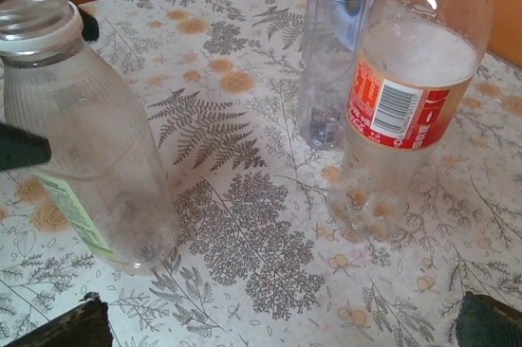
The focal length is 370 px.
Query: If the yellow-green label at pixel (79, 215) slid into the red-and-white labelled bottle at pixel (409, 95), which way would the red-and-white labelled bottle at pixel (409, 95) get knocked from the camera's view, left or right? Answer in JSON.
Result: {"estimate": "right"}
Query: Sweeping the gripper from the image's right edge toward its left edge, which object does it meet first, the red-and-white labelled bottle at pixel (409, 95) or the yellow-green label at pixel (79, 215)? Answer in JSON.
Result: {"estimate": "the red-and-white labelled bottle"}
